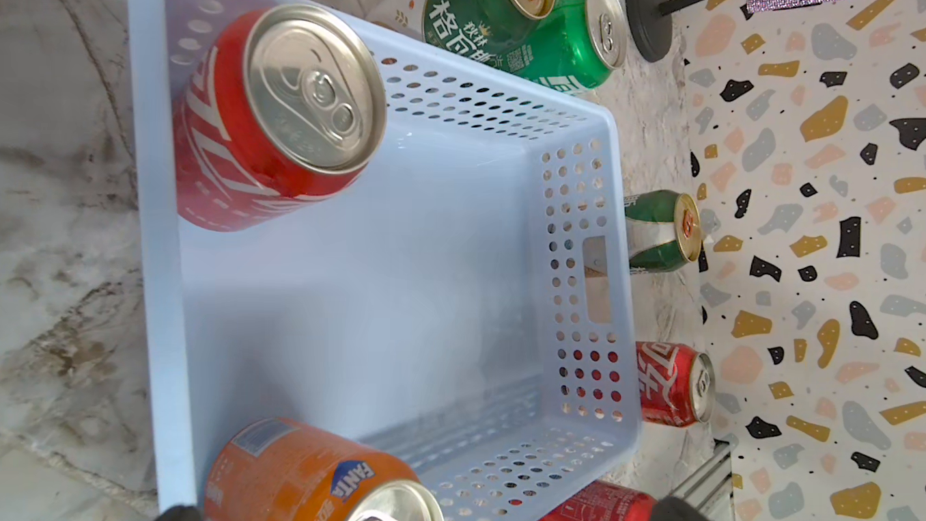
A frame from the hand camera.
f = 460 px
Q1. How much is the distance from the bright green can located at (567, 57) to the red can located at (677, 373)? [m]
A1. 0.246 metres.

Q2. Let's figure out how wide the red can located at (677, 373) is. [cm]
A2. 6.5 centimetres.

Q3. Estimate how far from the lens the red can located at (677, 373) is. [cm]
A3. 37.0 centimetres.

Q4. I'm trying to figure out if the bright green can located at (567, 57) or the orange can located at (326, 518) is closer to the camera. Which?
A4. The orange can.

